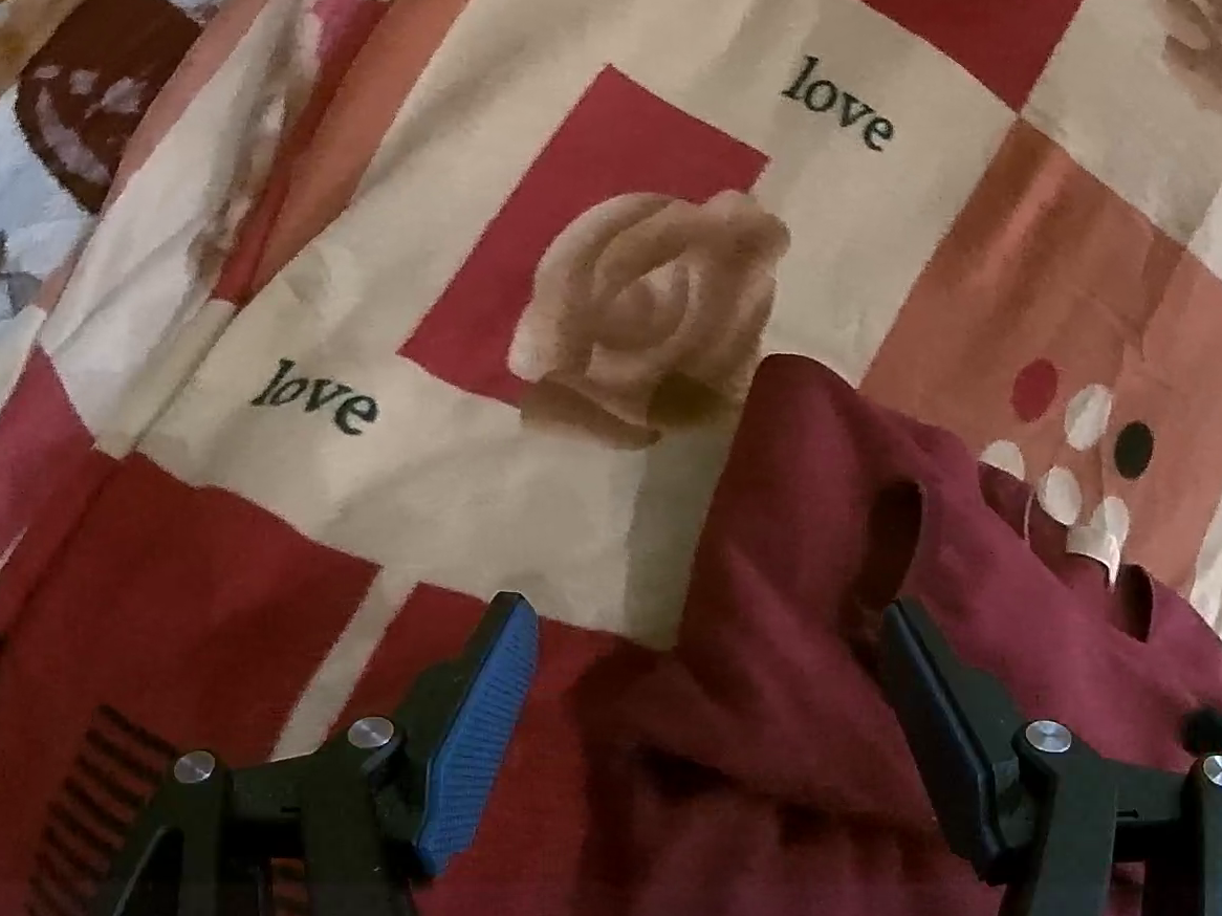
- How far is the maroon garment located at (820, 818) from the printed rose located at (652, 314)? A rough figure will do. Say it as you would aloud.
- Eight inches.
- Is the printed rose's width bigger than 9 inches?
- No.
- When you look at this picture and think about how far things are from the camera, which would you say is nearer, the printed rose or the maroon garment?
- The maroon garment.
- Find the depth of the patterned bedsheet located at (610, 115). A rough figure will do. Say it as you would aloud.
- Ten inches.
